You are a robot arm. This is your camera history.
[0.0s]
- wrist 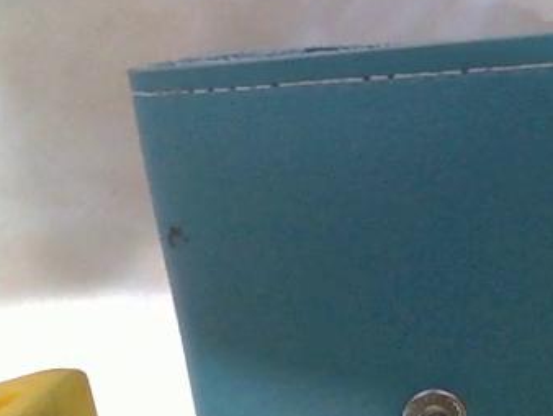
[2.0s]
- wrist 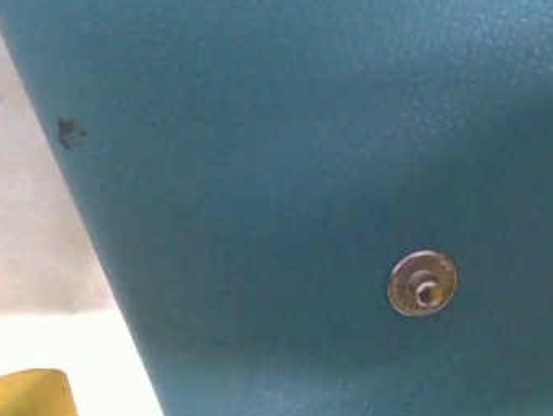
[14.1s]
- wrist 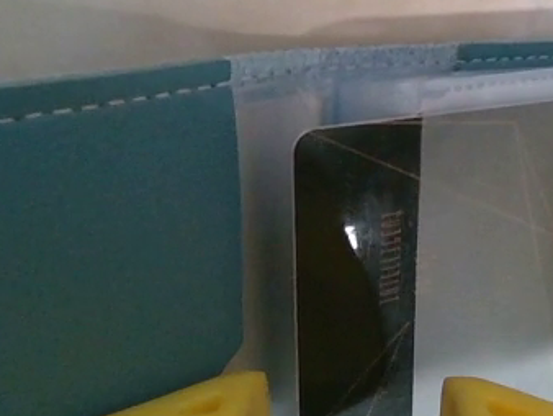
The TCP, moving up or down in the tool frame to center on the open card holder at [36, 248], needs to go 0.037 meters up.
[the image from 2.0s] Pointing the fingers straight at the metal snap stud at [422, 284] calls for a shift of 0.008 meters to the right and 0.024 meters up.
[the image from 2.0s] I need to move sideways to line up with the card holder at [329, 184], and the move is 0.003 meters to the left.
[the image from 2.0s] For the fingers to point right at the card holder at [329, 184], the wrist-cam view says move up.
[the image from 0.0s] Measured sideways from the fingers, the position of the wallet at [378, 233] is 0.003 meters to the right.
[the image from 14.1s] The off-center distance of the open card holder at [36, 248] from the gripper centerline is 0.032 meters to the left.
